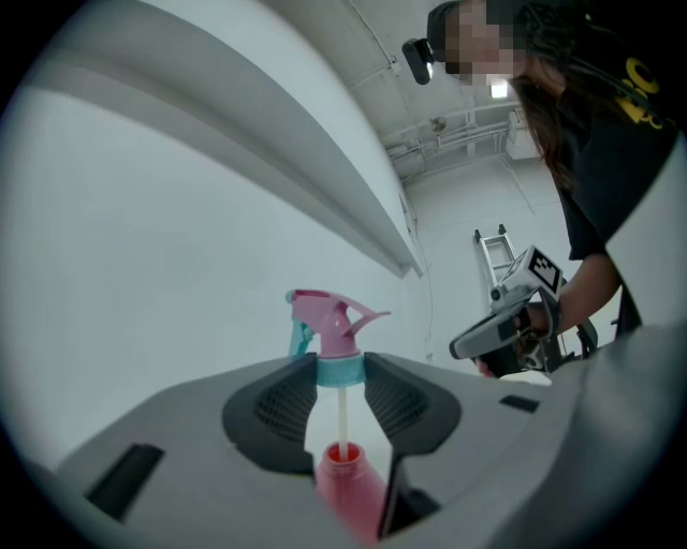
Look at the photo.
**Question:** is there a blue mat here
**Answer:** no

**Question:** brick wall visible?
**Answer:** no

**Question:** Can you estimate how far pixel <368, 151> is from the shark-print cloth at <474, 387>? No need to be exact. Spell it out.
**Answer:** not in frame

**Question:** Does pixel <435, 238> fall at a range of less than 100 centimetres from the camera?
**Answer:** no

**Question:** I'd like the distance from the camera to pixel <417, 282>. No need to be exact. Spell it out.
**Answer:** one hundred seventy-nine centimetres

